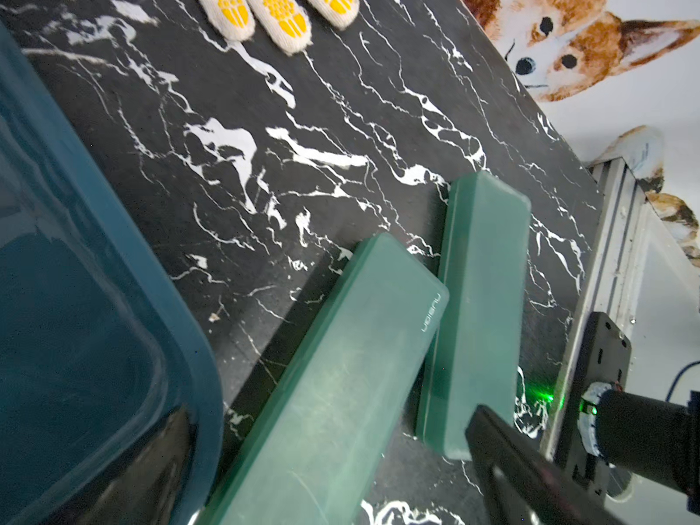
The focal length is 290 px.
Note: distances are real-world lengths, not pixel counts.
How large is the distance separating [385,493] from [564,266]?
0.889ft

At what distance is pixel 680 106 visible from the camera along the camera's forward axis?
343mm

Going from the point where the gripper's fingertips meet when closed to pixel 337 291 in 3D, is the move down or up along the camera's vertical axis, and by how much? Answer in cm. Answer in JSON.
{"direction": "up", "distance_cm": 3.2}

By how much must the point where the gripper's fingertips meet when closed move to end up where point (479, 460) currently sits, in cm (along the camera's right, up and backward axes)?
(4.8, -1.3, -0.5)

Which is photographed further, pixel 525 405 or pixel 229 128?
pixel 525 405

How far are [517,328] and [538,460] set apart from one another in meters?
0.178

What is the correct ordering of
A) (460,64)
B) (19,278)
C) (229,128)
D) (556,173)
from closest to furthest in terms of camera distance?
1. (19,278)
2. (229,128)
3. (460,64)
4. (556,173)

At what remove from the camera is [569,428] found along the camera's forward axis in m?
0.289

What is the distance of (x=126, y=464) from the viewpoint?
0.067 meters

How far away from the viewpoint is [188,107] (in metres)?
0.159

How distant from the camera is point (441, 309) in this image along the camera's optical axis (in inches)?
7.93

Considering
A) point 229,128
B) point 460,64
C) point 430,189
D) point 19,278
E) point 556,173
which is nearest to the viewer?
point 19,278

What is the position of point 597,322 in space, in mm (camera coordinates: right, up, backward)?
(257, -58, -323)

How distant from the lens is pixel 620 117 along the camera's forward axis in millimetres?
371

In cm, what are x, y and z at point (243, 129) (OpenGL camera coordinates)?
(-6.5, 7.6, -17.3)

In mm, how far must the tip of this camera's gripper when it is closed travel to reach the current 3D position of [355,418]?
79

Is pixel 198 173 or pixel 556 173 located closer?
pixel 198 173

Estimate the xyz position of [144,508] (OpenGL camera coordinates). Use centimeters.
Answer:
(-5.3, -5.9, -7.3)

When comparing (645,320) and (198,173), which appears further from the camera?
(645,320)

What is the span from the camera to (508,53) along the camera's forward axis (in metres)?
0.363

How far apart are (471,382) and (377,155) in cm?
16.4

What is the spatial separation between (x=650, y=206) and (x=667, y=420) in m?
0.291

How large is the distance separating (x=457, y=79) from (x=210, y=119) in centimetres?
21.8

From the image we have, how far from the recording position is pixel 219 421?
94 mm

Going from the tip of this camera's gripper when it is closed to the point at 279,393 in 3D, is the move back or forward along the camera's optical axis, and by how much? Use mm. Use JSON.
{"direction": "forward", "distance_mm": 60}

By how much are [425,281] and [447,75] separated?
0.182 metres

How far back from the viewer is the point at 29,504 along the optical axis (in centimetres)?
11.8
